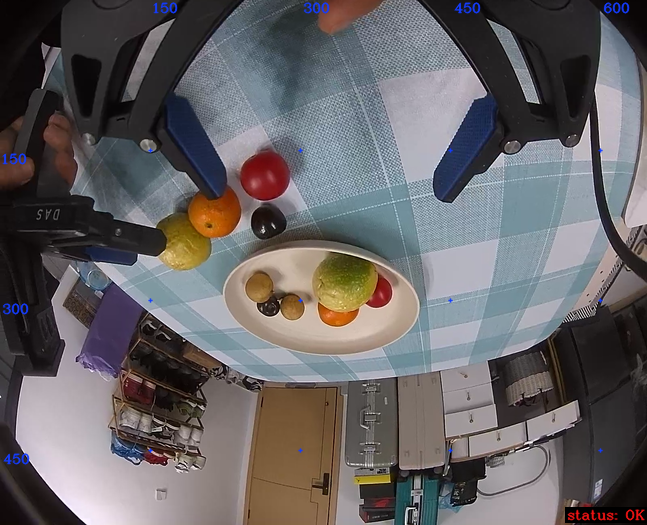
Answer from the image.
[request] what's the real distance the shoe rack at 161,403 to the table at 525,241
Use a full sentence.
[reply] A string stretched from the shoe rack at 161,403 to the table at 525,241 would measure 2.173 m.
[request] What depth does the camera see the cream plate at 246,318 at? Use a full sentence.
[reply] The cream plate at 246,318 lies at roughly 0.319 m from the camera.
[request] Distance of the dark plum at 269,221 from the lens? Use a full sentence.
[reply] From the lens, the dark plum at 269,221 is about 0.201 m away.
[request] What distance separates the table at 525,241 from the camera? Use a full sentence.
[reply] In camera coordinates, the table at 525,241 has a depth of 0.215 m.
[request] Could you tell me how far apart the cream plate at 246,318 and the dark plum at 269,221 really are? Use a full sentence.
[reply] The real-world distance between the cream plate at 246,318 and the dark plum at 269,221 is approximately 0.171 m.
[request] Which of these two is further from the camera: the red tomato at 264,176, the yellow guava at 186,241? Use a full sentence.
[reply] As for the red tomato at 264,176 and the yellow guava at 186,241, the farther away is the yellow guava.
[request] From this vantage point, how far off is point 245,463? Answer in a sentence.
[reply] The distance between the camera and point 245,463 comes out to 2.032 m.
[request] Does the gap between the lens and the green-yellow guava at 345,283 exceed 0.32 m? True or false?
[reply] False.
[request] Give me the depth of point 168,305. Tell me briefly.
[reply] Point 168,305 is at a depth of 0.368 m.
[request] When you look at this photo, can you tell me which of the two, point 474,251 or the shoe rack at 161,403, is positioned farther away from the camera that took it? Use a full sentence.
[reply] Between point 474,251 and the shoe rack at 161,403, the one lying at greater depth is the shoe rack at 161,403.
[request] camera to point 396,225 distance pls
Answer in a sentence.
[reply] The distance between the camera and point 396,225 comes out to 0.222 m.
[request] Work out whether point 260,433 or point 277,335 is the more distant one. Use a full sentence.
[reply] When point 260,433 and point 277,335 are compared by camera distance, the farther is point 260,433.
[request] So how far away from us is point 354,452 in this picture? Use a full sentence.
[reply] In this image, the depth of point 354,452 is roughly 1.366 m.
